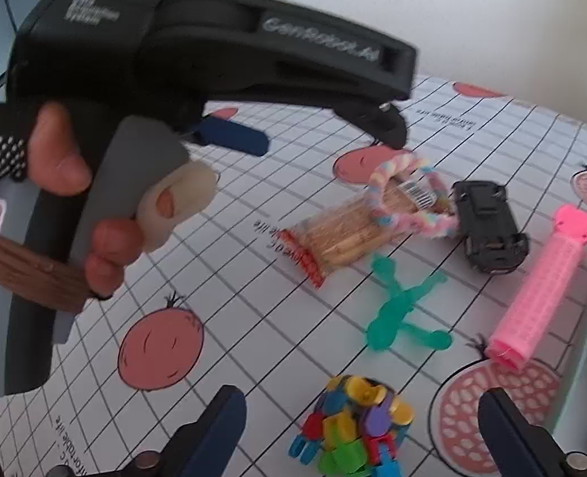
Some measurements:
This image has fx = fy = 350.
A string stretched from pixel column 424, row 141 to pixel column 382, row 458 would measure 265 millimeters.
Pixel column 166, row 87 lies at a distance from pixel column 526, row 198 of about 231 millimeters.
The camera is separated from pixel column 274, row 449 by 137 millimeters.
